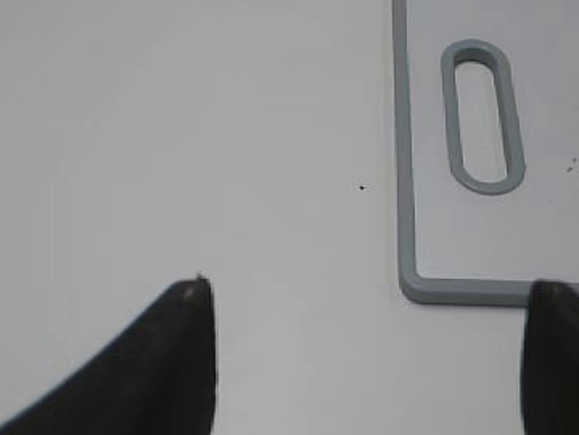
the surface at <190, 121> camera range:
44 centimetres
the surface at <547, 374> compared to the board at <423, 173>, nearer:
The surface at <547, 374>
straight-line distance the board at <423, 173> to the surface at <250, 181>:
9 centimetres
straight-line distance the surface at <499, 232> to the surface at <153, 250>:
17 centimetres
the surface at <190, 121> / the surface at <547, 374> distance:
35 centimetres
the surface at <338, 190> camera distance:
41 centimetres
